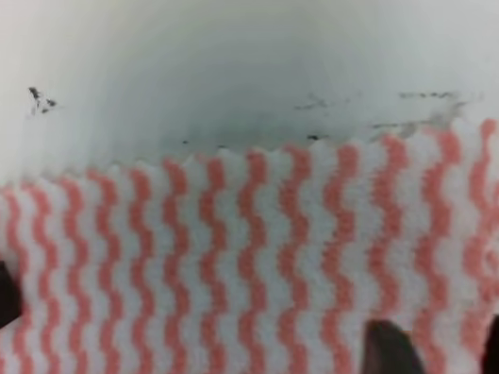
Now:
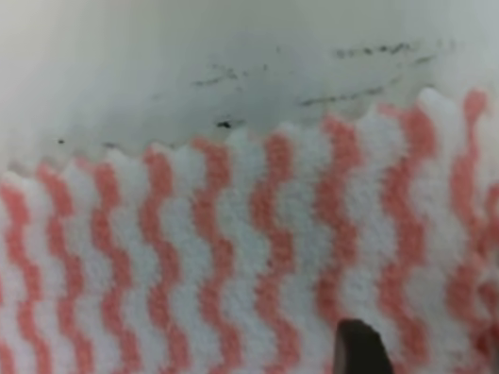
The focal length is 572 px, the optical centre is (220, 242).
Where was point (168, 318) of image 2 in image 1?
[252, 273]
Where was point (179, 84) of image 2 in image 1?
[279, 106]
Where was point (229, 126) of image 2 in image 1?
[316, 138]
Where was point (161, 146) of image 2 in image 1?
[260, 148]
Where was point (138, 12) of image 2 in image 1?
[254, 57]
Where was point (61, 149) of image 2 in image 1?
[184, 147]
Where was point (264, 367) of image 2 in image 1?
[325, 310]
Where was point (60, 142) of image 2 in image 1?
[184, 142]
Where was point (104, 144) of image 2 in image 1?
[217, 146]
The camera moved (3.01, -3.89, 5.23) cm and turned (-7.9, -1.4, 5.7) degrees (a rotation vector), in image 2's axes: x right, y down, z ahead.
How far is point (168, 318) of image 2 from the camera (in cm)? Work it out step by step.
In image 1: (252, 273)
Lens distortion: small
Corrected for the turn = (252, 273) rotated by (7.9, 1.4, -5.7) degrees = (265, 190)
Shift in y = 190 − 318 = -128 px
Pixels from centre = 190 − 242 = -52 px
Depth = (focal length × move down − pixels from centre × move ahead) ÷ shift = (572 × (-3.89) − (-52) × 5.23) ÷ (-128) = (-2225.08 − (-271.96)) ÷ (-128) = -1953.12 ÷ (-128) = 15.3 cm
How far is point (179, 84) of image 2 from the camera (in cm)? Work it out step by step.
In image 1: (279, 106)
Lens distortion: small
Corrected for the turn = (279, 106) rotated by (7.9, 1.4, -5.7) degrees = (278, 13)
Shift in x = 278 − 179 = 99 px
Pixels from centre = 278 − 220 = 58 px
Depth = (focal length × move right − pixels from centre × move ahead) ÷ shift = (572 × 3.01 − 58 × 5.23) ÷ 99 = (1721.72 − 303.34) ÷ 99 = 1418.38 ÷ 99 = 14.3 cm
